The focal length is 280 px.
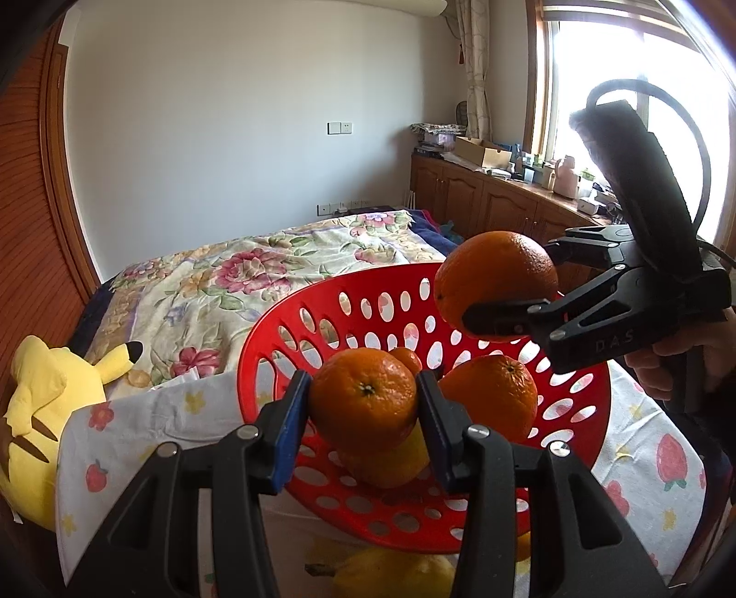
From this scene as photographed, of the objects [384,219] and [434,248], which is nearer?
[434,248]

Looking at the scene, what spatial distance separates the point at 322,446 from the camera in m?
0.161

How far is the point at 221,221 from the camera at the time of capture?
5.503 ft

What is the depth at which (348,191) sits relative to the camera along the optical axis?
6.402 ft

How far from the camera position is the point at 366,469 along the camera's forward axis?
13.5 cm

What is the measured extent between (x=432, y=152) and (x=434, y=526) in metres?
2.104

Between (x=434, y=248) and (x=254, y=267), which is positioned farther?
(x=434, y=248)

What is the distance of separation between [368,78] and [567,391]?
6.824 feet

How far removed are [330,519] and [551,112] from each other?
7.023 feet

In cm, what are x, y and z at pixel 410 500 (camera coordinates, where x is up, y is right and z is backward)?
(-11.7, 2.6, -13.8)

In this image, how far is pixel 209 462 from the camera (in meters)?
0.063

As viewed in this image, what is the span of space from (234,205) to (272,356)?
1.833 meters

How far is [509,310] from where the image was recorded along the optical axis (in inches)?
5.34

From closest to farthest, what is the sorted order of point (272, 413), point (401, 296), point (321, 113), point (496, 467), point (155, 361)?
point (496, 467)
point (272, 413)
point (401, 296)
point (155, 361)
point (321, 113)

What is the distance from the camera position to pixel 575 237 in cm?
17.6

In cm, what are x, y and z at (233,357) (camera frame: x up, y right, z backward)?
(-12.6, -31.8, -61.9)

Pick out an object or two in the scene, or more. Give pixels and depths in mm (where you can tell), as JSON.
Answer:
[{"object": "red basket", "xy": [285, 331], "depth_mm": 201}, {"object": "yellow fruit", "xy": [391, 575]}, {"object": "fruit-printed cloth", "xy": [129, 437]}, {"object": "wooden cabinet", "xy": [497, 203], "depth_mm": 1381}, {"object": "small orange", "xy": [366, 398], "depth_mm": 97}]

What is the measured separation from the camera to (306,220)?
1.948 meters
